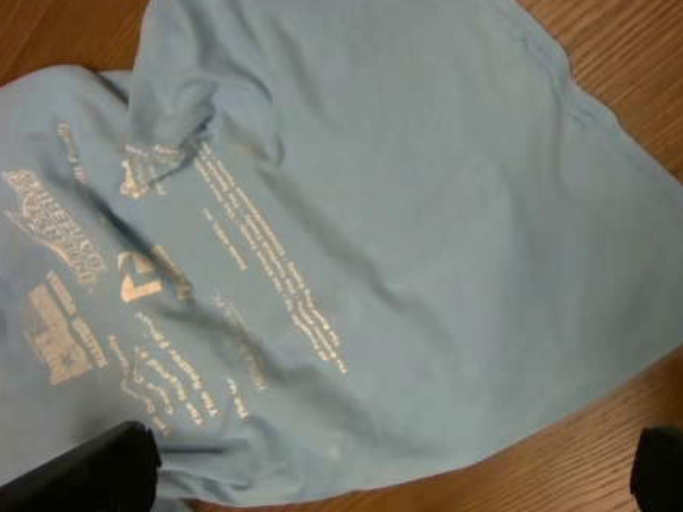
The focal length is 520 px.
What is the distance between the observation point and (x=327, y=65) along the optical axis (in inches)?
13.64

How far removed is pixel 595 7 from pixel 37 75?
1.406 ft

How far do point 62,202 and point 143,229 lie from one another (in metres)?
0.086

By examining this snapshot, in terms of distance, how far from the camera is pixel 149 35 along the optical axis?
0.394 meters

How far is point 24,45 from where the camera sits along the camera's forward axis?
45.2 cm

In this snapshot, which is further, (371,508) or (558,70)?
(371,508)

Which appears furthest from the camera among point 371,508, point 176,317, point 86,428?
point 86,428

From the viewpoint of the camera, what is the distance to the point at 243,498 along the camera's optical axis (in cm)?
44.2

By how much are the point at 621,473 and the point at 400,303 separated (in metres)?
0.182

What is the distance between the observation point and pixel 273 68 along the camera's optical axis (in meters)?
0.363

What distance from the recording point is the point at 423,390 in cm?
35.9

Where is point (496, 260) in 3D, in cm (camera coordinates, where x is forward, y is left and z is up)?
(32.2, -10.0, -0.3)

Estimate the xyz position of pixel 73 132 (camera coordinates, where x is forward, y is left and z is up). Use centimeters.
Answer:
(44.6, 21.8, 10.1)

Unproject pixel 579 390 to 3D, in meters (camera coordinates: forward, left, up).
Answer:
(0.315, -0.153, -0.087)

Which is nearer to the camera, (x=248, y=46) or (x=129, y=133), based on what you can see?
(x=248, y=46)

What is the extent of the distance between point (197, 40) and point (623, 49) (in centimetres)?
28.5

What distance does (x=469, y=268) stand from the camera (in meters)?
0.330

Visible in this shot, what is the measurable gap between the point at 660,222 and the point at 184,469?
1.387 feet

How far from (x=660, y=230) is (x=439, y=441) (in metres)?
0.203

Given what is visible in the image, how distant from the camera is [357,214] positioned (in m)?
0.356

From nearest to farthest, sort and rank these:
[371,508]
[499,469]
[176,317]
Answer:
[499,469] < [371,508] < [176,317]

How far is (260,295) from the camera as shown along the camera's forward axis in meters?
0.400

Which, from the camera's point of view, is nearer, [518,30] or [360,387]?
[518,30]
